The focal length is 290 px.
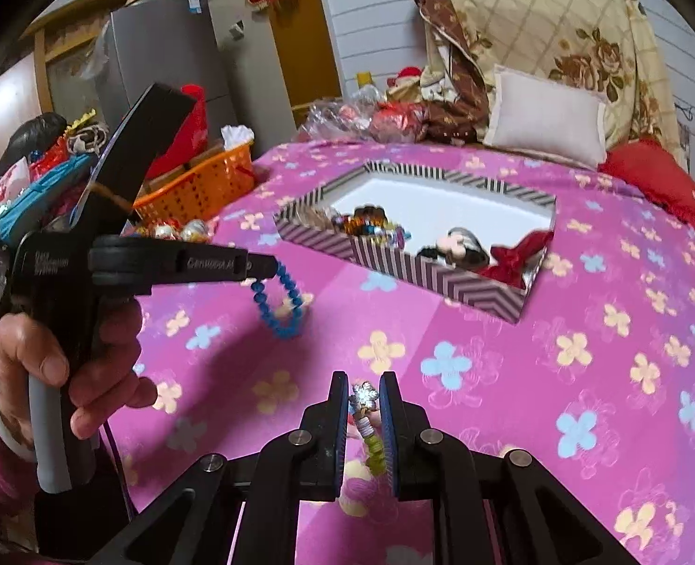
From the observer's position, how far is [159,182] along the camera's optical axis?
0.46 metres

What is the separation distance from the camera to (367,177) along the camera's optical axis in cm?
50.4

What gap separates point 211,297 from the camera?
1.099 feet

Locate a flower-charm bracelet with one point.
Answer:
(362, 411)

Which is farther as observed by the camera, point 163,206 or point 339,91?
point 339,91

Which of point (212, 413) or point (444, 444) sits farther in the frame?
point (212, 413)

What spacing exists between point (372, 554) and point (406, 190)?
47.0 centimetres

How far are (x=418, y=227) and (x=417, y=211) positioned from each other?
0.147 ft

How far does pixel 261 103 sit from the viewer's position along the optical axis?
143.9cm

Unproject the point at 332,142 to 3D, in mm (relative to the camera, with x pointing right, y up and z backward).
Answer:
(-50, 446, -842)

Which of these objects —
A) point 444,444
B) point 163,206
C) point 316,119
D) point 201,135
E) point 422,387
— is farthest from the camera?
point 316,119

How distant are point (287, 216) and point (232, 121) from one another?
1.24 meters

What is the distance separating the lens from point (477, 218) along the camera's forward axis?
1.158 ft

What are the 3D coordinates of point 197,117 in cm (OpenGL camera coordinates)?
(-33.0, 37.0, -50.0)

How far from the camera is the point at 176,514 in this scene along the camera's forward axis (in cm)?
4.1

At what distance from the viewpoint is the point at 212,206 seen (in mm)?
575

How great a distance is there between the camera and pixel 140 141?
3.64 inches

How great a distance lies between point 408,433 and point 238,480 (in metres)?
0.05
